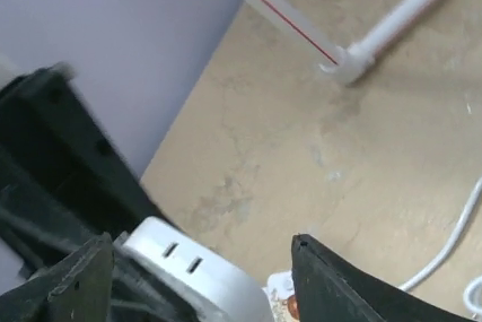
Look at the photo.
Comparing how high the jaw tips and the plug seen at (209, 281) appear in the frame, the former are higher.
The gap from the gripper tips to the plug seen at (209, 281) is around 6.2 cm.
